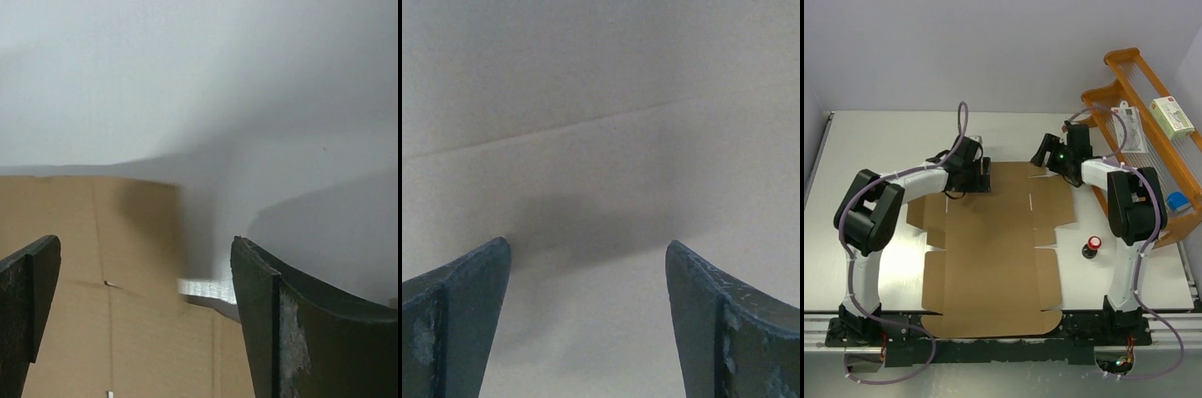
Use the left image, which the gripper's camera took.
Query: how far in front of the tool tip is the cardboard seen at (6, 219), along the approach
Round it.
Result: about 5 cm
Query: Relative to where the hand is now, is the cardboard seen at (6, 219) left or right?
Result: left
